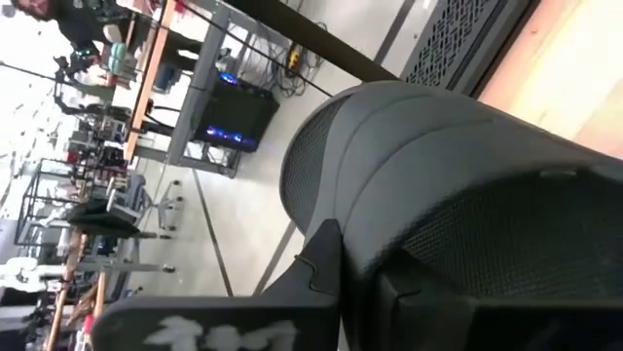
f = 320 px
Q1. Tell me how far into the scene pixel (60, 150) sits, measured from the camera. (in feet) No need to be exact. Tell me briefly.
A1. Looks like 13 feet.

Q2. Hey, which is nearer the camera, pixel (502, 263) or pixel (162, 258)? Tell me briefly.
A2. Pixel (502, 263) is closer to the camera.

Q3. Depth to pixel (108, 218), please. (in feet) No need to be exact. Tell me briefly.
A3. Looks like 11 feet.

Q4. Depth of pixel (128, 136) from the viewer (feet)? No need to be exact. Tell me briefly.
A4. It's 7 feet away.

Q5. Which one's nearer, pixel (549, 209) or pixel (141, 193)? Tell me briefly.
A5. Pixel (549, 209), it seems.

